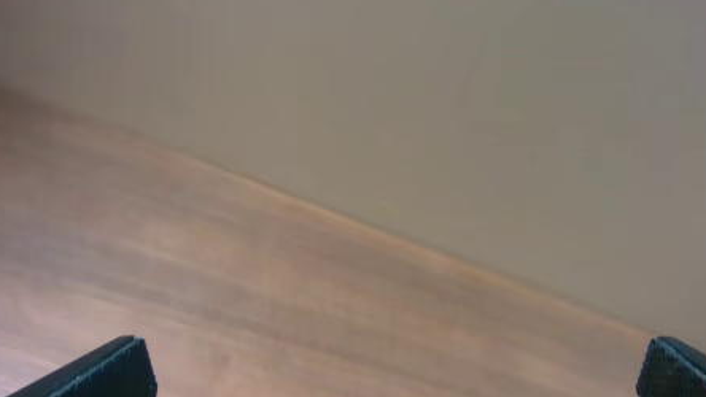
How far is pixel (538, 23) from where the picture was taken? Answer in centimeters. 54.4 centimeters
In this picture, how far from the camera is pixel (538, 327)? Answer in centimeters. 63.6 centimeters
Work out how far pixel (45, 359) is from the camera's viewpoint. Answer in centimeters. 41.3 centimeters
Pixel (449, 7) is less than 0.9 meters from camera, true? Yep
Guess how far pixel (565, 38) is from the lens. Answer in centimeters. 54.7 centimeters
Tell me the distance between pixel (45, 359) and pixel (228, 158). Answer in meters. 0.344 meters
